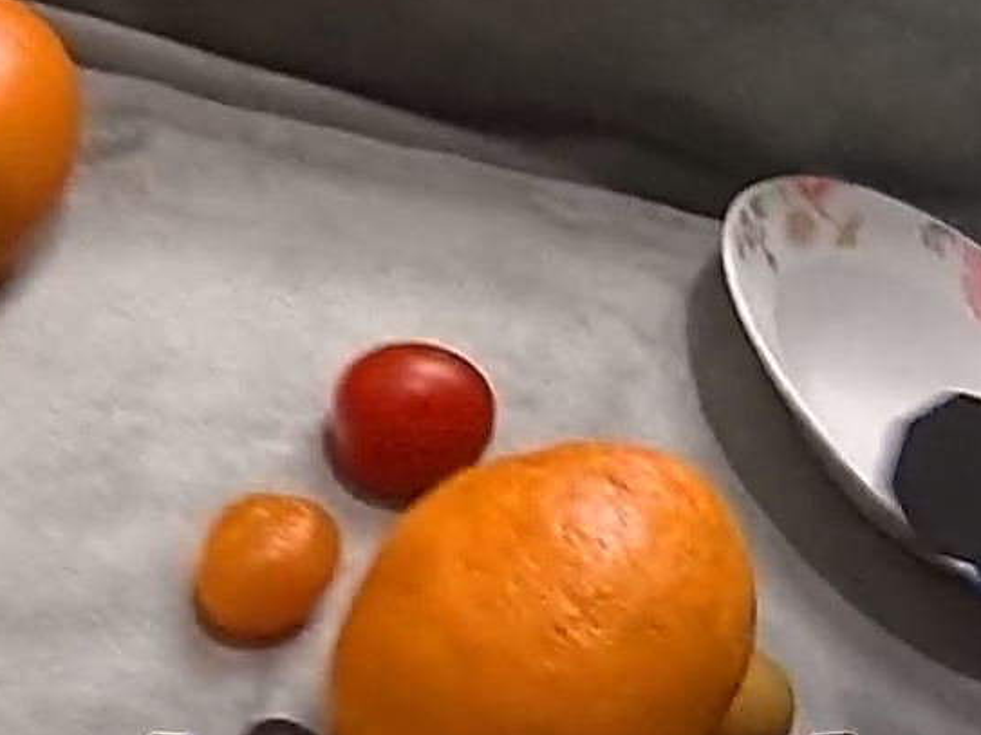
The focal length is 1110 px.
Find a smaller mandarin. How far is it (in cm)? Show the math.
Pixel: (268, 564)
Edge pixels: (237, 648), (291, 495)
Apparent span = sqrt((291 - 237)^2 + (648 - 495)^2) = 162 px
Real span: about 2.9 cm
Depth = focal length * real span / apparent span = 1110 * 2.9 / 162 = 19.9 cm
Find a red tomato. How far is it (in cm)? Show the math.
Pixel: (411, 416)
Edge pixels: (329, 466), (479, 369)
Apparent span = sqrt((479 - 329)^2 + (466 - 369)^2) = 179 px
Real span: about 3.6 cm
Depth = focal length * real span / apparent span = 1110 * 3.6 / 179 = 22.3 cm
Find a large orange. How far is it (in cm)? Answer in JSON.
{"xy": [546, 670], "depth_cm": 14.3}
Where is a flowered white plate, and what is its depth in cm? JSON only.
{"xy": [860, 297], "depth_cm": 34.4}
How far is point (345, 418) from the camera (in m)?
0.218
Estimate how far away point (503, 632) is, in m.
0.144
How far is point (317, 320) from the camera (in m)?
0.255
